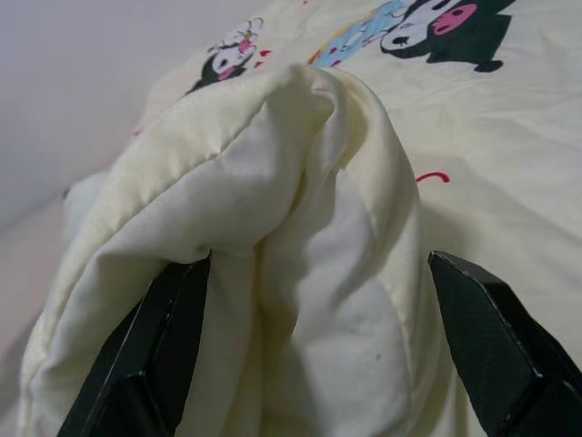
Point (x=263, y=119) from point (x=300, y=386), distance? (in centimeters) 8.1 centimeters.
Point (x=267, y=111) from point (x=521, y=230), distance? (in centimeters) 14.5 centimeters.
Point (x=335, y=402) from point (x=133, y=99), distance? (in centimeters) 93.3 centimeters.
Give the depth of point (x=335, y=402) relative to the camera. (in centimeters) 11.0 centimeters.
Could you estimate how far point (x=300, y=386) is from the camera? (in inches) 4.5 inches.
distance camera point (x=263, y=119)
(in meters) 0.090 meters.
